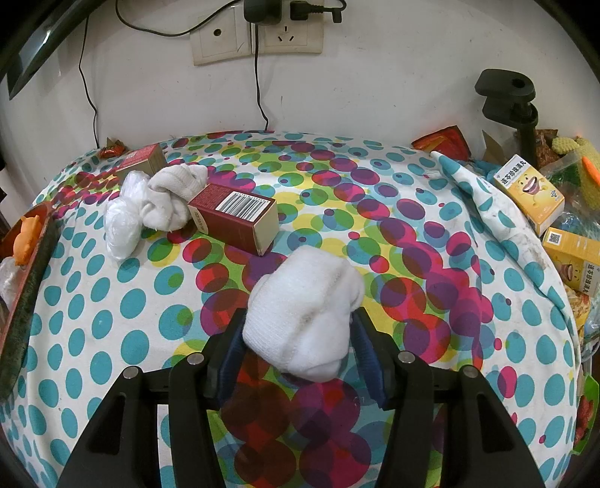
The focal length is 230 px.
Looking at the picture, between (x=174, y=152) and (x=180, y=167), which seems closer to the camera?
(x=180, y=167)

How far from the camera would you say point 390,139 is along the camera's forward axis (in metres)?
0.27

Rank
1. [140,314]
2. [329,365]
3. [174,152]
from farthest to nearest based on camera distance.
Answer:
[174,152] > [140,314] > [329,365]

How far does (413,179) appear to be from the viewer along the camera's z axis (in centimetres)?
21.7

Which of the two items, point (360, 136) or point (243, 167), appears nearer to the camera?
point (243, 167)

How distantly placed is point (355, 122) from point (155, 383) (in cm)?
32.6

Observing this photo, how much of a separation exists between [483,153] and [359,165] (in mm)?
226

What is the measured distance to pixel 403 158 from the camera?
0.24 m

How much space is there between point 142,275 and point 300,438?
0.15 m

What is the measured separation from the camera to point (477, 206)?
0.541 ft

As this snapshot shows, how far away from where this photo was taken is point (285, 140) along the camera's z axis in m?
0.27

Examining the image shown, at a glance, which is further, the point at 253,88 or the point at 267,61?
the point at 253,88

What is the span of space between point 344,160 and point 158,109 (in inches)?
11.91

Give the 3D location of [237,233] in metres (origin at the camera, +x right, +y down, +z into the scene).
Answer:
(-0.040, -0.014, 0.145)

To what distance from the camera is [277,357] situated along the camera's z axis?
79mm

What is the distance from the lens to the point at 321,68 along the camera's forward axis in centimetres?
21.3

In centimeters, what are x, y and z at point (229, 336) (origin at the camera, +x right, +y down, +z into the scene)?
(-2.9, 3.4, 8.8)

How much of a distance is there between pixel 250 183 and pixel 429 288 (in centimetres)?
17.8

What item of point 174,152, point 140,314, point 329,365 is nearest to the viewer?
point 329,365

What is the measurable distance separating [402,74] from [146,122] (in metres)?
0.40

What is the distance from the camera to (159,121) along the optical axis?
0.28m

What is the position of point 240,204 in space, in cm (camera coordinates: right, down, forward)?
(-3.8, -3.3, 14.6)

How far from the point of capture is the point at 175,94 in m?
0.24
